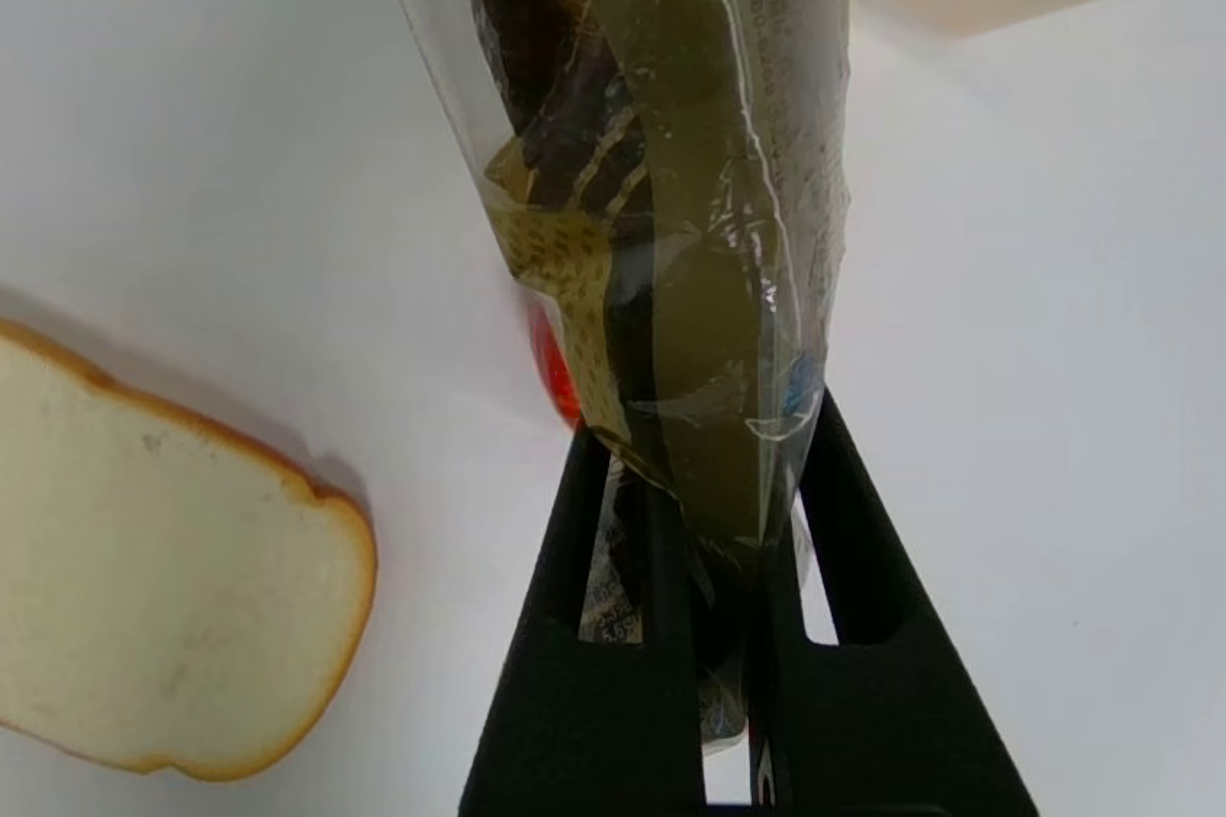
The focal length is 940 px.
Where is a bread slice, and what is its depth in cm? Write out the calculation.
Position in the image: (110, 588)
Edges: (47, 741), (185, 411)
Span in the image = sqrt((185 - 47)^2 + (741 - 411)^2) = 358 px
True span: about 10.6 cm
Depth = focal length * true span / span in the image = 940 * 10.6 / 358 = 27.8 cm
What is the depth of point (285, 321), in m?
0.290
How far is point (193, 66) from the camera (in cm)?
27.6
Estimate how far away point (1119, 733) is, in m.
0.367
